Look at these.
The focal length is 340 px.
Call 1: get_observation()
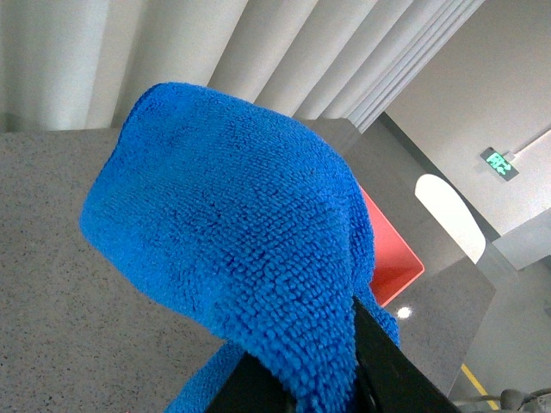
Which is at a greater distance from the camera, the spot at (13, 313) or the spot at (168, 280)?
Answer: the spot at (13, 313)
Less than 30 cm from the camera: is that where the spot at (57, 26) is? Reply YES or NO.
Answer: NO
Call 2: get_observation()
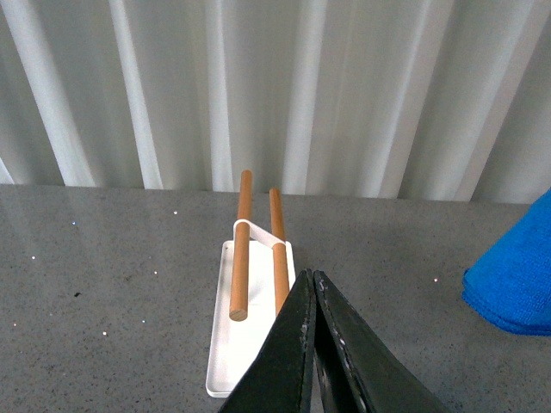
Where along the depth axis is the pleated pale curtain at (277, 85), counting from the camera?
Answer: 60.9 cm
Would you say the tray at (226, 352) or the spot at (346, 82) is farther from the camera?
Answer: the spot at (346, 82)
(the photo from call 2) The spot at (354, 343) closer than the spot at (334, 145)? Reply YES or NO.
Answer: YES
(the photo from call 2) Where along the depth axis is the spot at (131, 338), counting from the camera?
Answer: 39.7 cm
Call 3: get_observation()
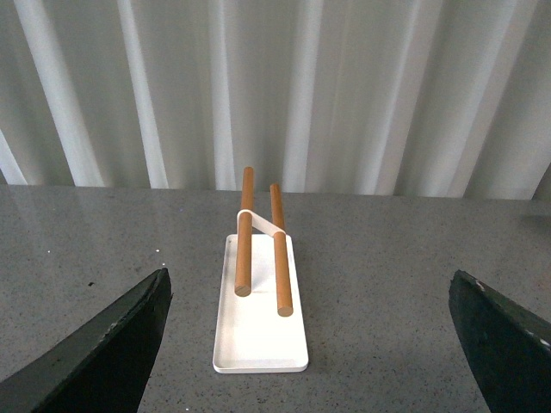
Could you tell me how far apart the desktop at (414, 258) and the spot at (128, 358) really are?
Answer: 55.0 cm
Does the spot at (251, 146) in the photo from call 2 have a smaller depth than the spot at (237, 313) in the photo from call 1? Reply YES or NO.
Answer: NO
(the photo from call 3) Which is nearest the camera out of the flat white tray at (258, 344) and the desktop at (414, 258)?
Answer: the flat white tray
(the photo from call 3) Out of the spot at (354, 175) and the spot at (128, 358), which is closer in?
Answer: the spot at (128, 358)
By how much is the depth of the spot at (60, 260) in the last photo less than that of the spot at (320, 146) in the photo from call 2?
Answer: 13.3 cm
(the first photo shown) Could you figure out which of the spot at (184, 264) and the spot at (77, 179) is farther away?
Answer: the spot at (77, 179)
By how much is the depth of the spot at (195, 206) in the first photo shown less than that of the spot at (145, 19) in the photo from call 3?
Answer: 44.7 cm
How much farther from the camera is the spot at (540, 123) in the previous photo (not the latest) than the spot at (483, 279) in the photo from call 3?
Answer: 11.5 cm
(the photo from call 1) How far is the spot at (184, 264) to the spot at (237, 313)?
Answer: 2.2 cm
